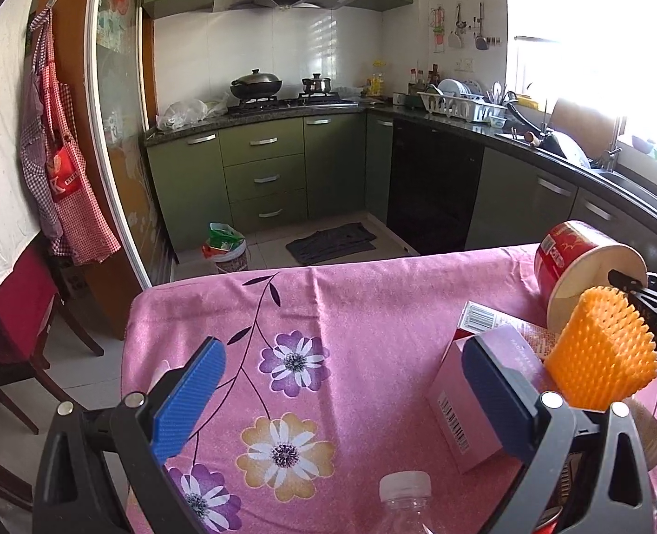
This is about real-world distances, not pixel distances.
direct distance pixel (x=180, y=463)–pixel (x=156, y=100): 78.3 inches.
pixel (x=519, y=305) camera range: 11.1 inches.
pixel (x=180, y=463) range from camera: 6.3 inches.
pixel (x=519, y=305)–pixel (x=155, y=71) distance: 83.0 inches.
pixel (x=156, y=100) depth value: 53.8 inches.
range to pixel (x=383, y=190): 63.2 inches.
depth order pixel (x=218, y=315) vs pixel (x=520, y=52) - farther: Pixel (x=520, y=52).
